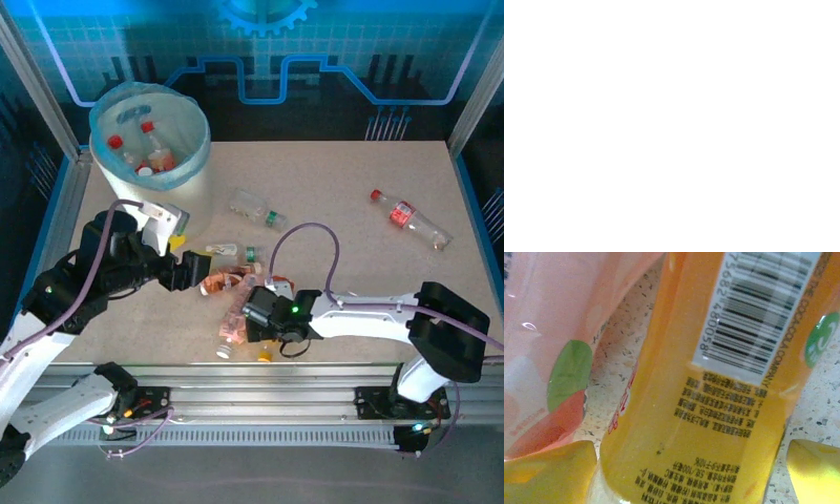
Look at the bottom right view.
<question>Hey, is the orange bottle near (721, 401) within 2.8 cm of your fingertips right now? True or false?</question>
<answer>False.</answer>
